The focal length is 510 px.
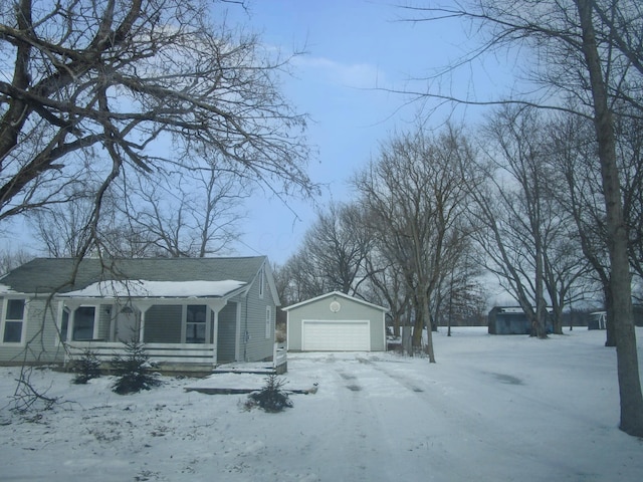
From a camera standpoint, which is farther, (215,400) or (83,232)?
(215,400)

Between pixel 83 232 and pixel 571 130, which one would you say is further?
pixel 571 130

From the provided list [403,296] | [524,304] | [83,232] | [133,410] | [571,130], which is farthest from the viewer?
[403,296]

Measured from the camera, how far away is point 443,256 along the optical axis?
93.3 ft

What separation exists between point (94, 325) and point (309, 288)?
3316cm

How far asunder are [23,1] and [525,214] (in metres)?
32.9

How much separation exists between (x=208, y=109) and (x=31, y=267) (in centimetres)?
1875

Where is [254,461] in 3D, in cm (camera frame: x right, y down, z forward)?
(-82, 271, 630)

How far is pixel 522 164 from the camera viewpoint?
30547 mm

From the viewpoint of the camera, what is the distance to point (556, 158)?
19984 mm

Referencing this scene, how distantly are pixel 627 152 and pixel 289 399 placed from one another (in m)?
13.8

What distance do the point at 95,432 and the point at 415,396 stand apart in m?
6.73

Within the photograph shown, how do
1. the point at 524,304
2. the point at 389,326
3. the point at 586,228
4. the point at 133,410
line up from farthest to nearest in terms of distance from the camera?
the point at 389,326 → the point at 524,304 → the point at 586,228 → the point at 133,410

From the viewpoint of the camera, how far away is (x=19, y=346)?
61.4ft

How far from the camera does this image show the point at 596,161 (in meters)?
18.9

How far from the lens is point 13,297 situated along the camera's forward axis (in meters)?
18.8

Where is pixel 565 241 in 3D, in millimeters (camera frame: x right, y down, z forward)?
(16611, 34, 35031)

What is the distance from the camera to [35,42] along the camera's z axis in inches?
234

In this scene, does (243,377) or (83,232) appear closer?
(83,232)

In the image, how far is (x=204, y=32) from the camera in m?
6.71

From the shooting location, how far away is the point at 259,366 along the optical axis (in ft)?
54.6

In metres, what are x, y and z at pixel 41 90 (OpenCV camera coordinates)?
(-3.52, -1.89, 6.47)

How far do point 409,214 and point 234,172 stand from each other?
18.0 meters
